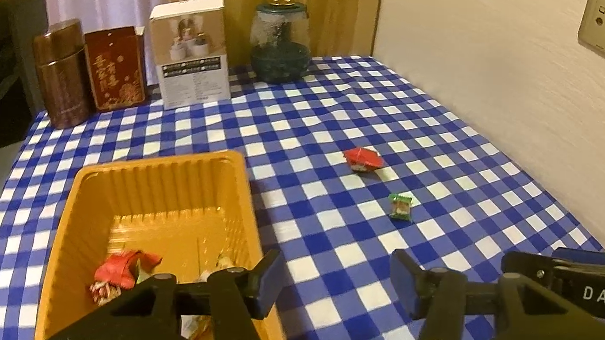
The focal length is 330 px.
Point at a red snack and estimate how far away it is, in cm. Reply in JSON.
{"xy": [361, 159], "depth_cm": 43.1}
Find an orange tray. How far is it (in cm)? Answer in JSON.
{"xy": [184, 209], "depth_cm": 37.6}
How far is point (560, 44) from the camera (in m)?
0.390
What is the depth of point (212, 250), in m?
0.339
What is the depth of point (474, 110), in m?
0.594
